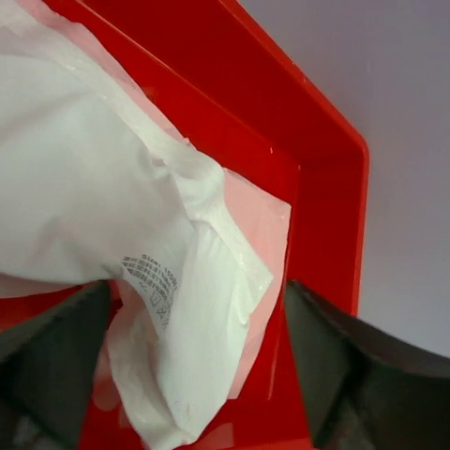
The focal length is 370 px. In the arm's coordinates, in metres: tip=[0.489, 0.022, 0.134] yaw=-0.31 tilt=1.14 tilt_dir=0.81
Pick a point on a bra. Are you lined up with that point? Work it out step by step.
Bra: at (38, 178)
Spot straight below the gripper: (136, 284)
Error right in the image ≈ -0.043 m
Error up in the image ≈ 0.050 m
Image right, in the arm's axes = (cos(yaw), sin(yaw)) = (cos(-0.31), sin(-0.31)) = (0.952, -0.305)
Image up, in the arm's axes = (-sin(yaw), cos(yaw)) = (0.305, 0.952)
Move = error right * image right + error up * image up = -0.043 * (0.952, -0.305) + 0.050 * (0.305, 0.952) = (-0.026, 0.061) m
Target = tip + move = (0.489, 0.022) + (-0.026, 0.061) = (0.463, 0.083) m
Length of the move = sqrt((-0.026)^2 + 0.061^2) = 0.066 m
Lined up (within 0.02 m)? 0.066 >= 0.02, so no
